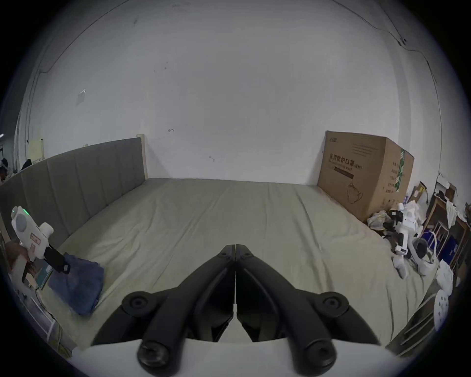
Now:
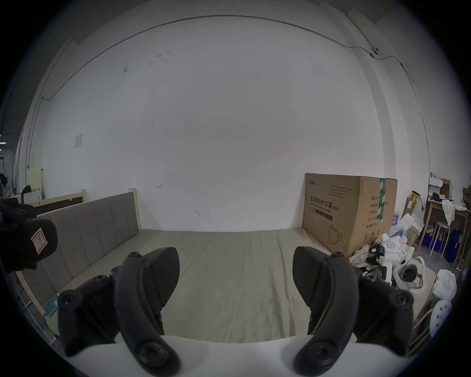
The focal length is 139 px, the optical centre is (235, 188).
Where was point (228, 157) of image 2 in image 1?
[250, 101]
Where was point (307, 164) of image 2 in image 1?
[328, 121]
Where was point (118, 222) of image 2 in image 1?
[124, 168]
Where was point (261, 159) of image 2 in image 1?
[284, 108]
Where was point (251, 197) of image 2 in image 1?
[270, 145]
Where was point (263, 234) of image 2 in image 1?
[280, 186]
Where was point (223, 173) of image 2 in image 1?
[242, 117]
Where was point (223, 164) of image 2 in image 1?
[243, 108]
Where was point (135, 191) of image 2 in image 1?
[142, 136]
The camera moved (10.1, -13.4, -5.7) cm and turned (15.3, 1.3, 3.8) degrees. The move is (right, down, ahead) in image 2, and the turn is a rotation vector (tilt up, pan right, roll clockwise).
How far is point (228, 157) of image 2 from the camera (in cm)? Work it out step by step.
Same point in image 1: (250, 101)
Lens distortion: too large to triangulate
Estimated depth ≈ 107.4 cm
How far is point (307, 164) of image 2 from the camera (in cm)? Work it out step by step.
Same point in image 1: (328, 121)
Lens distortion: too large to triangulate
Estimated depth ≈ 110.9 cm
